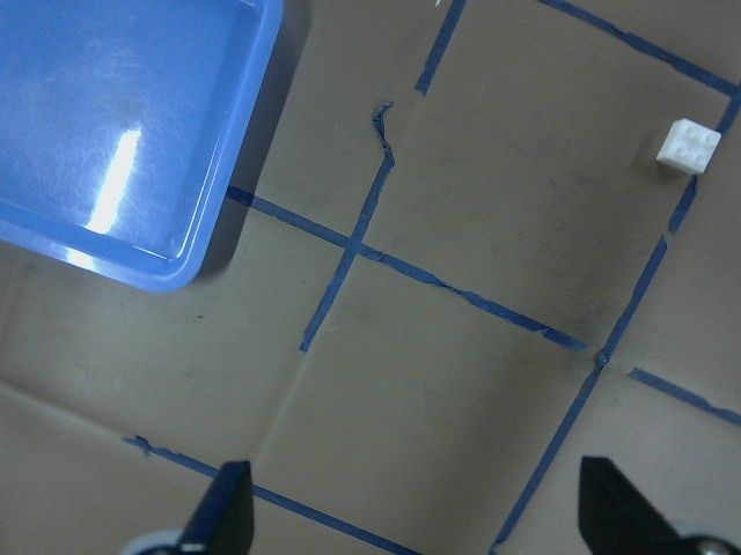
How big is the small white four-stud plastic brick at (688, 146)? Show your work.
Physical size: about 3.6 cm
Endpoints: (667, 136), (710, 157)
Size in the image = sqrt((710 - 667)^2 + (157 - 136)^2) = 48 px
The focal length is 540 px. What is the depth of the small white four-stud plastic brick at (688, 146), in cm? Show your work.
Distance = focal length * physical size / size in the image = 540 * 3.6 / 48 = 40.5 cm
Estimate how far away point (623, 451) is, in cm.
47.6
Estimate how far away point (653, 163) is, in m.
0.437
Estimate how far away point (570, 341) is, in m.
0.460
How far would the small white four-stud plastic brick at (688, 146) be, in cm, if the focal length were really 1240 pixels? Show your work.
Distance = focal length * physical size / size in the image = 1240 * 3.6 / 48 = 93.0 cm
